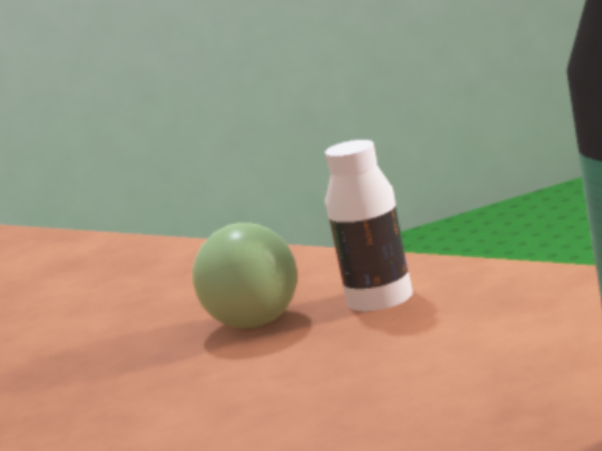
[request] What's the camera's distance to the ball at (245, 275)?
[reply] 0.980 meters
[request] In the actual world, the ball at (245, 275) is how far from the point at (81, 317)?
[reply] 0.176 meters
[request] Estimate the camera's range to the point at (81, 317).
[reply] 1.107 meters
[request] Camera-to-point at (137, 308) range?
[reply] 1.101 meters
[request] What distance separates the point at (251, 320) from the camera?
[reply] 0.995 meters
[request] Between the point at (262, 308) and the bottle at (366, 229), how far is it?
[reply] 0.081 meters
